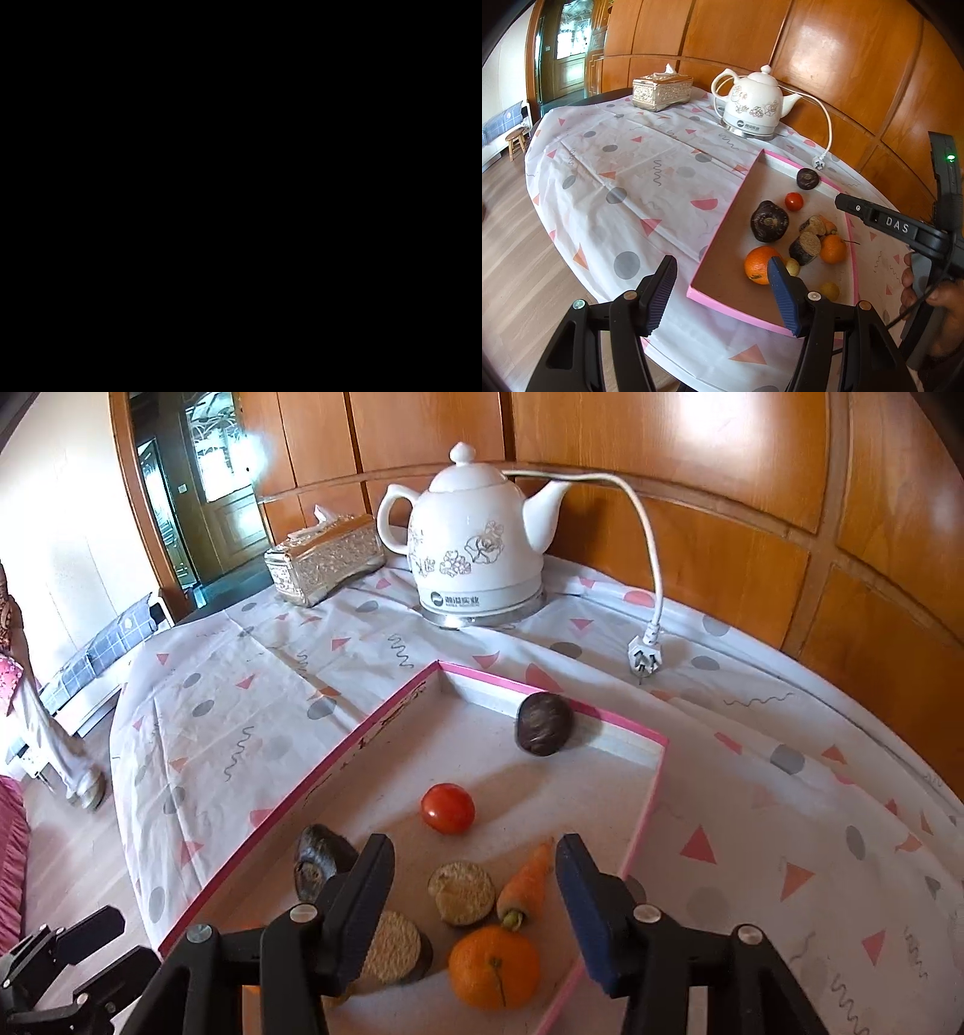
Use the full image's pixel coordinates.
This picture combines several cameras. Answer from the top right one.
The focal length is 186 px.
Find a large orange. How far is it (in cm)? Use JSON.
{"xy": [758, 265], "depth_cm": 16.2}
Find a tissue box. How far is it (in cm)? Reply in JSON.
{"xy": [662, 90], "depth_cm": 41.7}
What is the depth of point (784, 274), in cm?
9.3
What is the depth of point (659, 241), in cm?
19.2
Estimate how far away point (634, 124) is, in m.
0.377
